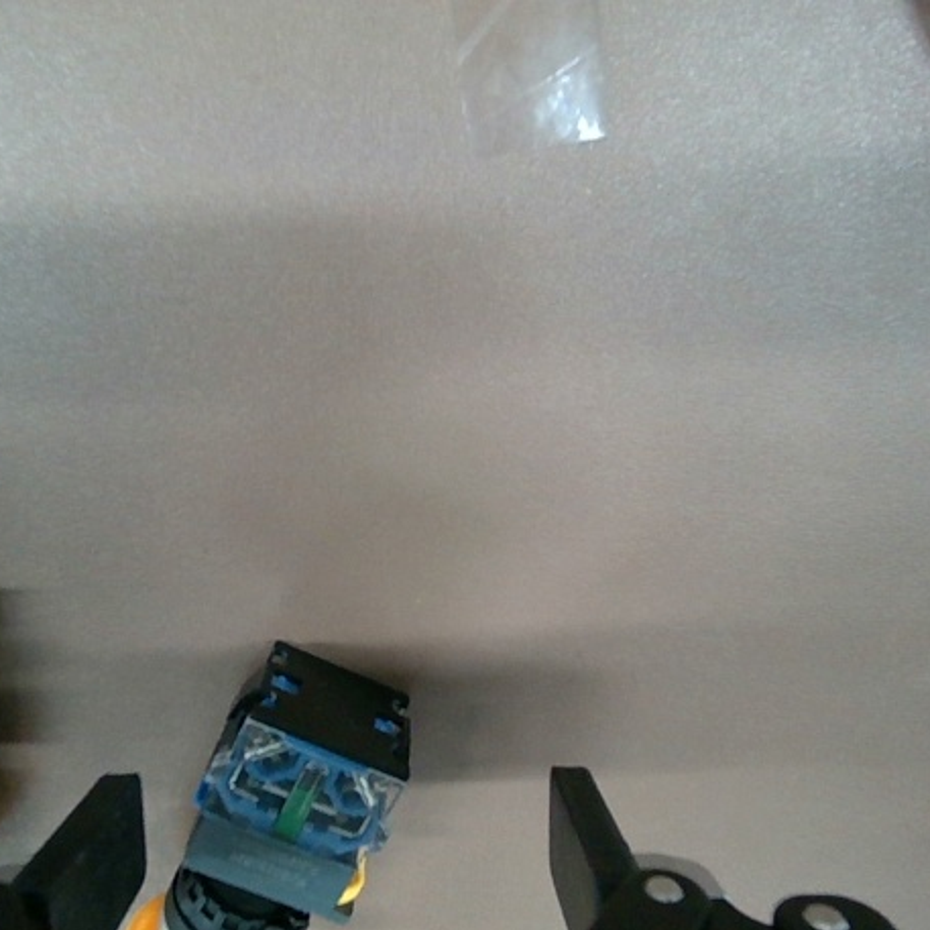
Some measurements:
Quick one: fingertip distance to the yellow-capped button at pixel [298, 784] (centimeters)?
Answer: 2.7 cm
